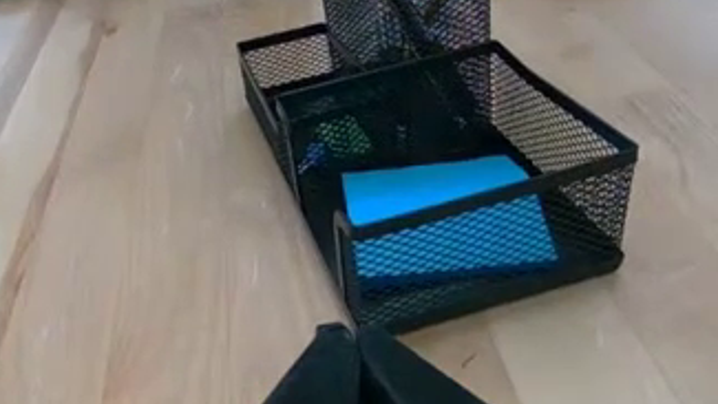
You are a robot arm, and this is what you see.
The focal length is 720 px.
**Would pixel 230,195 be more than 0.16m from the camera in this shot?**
Yes.

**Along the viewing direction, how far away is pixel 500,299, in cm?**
About 26.9cm.

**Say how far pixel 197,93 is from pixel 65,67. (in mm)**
About 126mm.

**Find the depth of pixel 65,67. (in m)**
About 0.493m.

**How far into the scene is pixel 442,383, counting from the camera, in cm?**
About 8.4cm.

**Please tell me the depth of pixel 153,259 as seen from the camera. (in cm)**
About 31.0cm.

